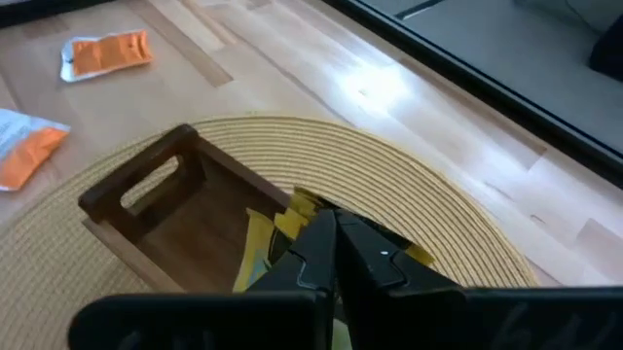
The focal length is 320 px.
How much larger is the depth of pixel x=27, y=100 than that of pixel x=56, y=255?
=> roughly 7.3cm
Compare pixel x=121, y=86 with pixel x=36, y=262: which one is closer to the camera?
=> pixel x=36, y=262
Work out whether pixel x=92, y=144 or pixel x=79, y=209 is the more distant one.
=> pixel x=92, y=144
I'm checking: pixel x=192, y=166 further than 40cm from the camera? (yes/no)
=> no
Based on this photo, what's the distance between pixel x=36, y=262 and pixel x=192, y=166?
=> roughly 11.0cm
